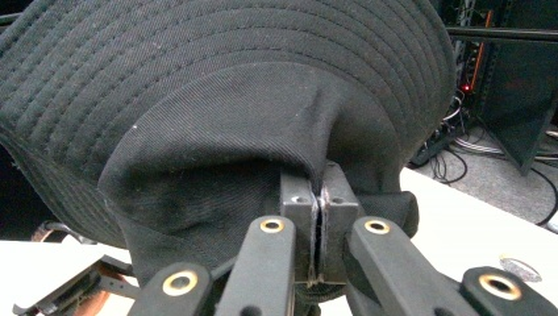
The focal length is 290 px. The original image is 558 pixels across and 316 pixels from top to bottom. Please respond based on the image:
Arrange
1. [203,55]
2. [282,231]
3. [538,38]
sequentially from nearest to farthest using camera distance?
[282,231]
[203,55]
[538,38]

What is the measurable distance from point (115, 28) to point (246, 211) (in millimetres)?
72

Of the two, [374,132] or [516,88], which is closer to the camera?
[374,132]

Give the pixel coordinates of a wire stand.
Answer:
(53, 231)

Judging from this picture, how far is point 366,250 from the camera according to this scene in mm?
63

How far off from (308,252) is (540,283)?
426mm

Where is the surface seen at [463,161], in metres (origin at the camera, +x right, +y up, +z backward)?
(1.037, -0.019, -1.590)

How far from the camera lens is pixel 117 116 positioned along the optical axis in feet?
0.295

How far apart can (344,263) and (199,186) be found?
5.0 cm

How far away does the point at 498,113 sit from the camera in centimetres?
147.7

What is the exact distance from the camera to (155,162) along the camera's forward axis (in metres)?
0.084

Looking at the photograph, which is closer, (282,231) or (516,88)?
(282,231)

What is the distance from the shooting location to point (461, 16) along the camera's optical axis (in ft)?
4.788

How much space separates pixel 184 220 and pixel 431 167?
1.722 metres

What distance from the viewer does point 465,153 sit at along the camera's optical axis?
1643 millimetres

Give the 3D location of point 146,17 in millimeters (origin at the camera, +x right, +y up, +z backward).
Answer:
(-42, 45, -91)

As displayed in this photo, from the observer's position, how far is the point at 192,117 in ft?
0.276

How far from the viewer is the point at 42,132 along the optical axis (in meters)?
0.094
